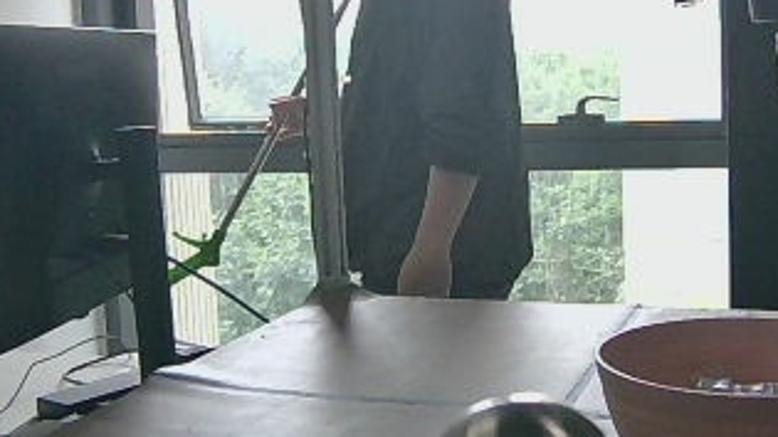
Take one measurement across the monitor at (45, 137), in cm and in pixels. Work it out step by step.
Real span ≈ 31.6 cm
Endpoints: (42, 27), (52, 328)
Span in pixels = sqrt((52 - 42)^2 + (328 - 27)^2) = 301 px
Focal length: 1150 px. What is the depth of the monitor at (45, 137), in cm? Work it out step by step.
Distance = focal length * real span / span in pixels = 1150 * 31.6 / 301 = 120.7 cm
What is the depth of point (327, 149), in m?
1.423
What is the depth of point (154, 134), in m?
1.281
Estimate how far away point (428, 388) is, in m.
1.044
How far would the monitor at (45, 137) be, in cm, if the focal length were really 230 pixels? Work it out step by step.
Distance = focal length * real span / span in pixels = 230 * 31.6 / 301 = 24.1 cm
